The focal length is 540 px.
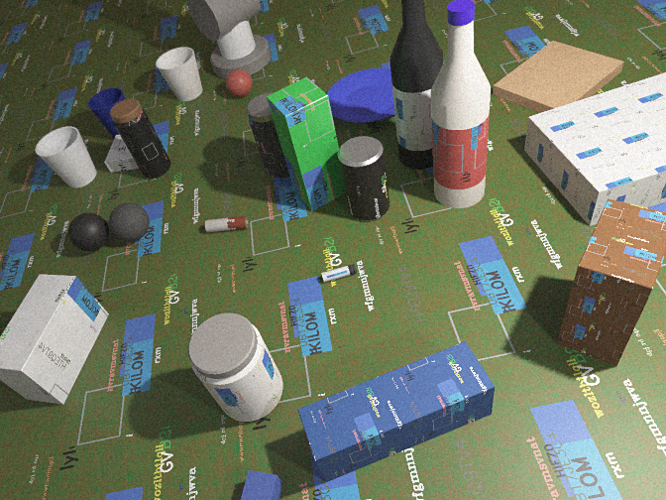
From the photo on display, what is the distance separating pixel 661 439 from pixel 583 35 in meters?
0.79

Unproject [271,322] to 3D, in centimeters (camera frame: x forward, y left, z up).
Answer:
(76.4, 8.9, -10.4)

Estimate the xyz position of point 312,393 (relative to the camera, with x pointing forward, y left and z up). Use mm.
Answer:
(684, 26, -182)

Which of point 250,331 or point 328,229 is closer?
point 250,331

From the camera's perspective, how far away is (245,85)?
1120 mm

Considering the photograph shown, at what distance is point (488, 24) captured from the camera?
3.815 ft

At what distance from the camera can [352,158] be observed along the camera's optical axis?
0.78m

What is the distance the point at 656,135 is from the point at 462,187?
26.6 cm

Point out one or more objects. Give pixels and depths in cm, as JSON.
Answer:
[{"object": "jar", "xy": [140, 138], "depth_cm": 95.0}, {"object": "box", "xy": [615, 279], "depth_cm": 54.7}, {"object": "ball", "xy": [129, 221], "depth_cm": 87.4}]

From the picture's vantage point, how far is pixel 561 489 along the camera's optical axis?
0.57 metres

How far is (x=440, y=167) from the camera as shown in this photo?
799 mm

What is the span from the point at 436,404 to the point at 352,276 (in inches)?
10.32

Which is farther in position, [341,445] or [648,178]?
[648,178]

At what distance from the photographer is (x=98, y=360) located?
0.77 meters

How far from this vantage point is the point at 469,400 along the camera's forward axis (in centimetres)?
58.2

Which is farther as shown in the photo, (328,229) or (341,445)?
(328,229)

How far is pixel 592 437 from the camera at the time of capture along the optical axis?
0.60 metres

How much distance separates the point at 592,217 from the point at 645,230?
19.9cm
